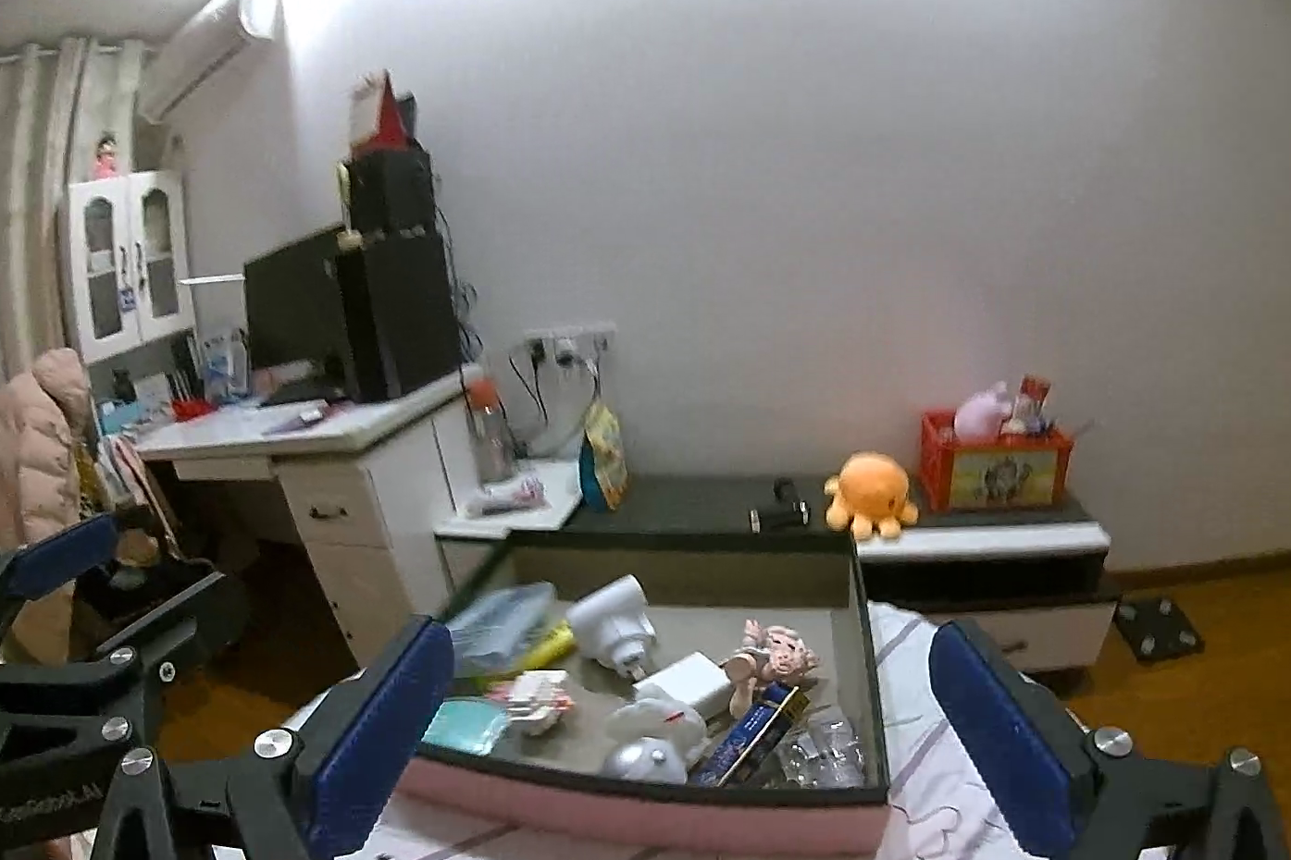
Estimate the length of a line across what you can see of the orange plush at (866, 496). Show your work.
Real size ~ 17.4 cm
Edge pixels: (826, 502), (911, 491)
Apparent size = sqrt((911 - 826)**2 + (502 - 491)**2) = 86 px
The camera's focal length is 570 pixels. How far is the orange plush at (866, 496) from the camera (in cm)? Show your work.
Depth = focal length * real size / apparent size = 570 * 17.4 / 86 = 115.3 cm
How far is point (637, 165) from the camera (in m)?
1.17
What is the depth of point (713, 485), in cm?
135.8
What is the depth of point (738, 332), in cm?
127.9
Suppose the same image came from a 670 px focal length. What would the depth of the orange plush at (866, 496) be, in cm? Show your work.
Depth = focal length * real size / apparent size = 670 * 17.4 / 86 = 135.6 cm
